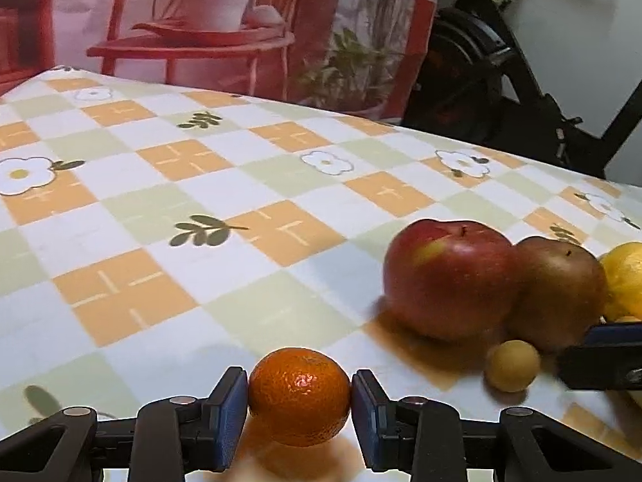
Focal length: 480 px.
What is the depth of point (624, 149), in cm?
124.8
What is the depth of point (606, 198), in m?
0.48
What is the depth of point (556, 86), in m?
1.33
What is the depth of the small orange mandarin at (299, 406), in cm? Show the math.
Physical span ≈ 3.1 cm
Edges: (299, 348), (299, 446)
Span in the image = 446 − 348 = 98 px
Depth = focal length × physical span ÷ span in the image = 480 × 3.1 ÷ 98 = 15.2 cm
